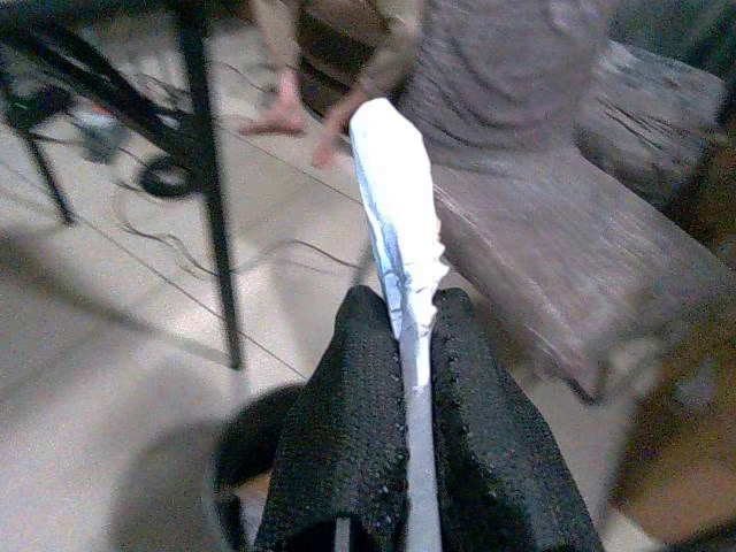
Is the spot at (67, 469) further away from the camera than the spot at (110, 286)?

No

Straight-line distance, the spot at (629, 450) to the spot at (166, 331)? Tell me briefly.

The distance is about 90.6 centimetres.

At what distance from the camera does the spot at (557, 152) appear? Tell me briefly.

Depth: 82.8 centimetres.

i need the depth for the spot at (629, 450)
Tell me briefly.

I'd say 88.0 centimetres.

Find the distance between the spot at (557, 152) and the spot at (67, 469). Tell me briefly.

Around 95.5 centimetres.

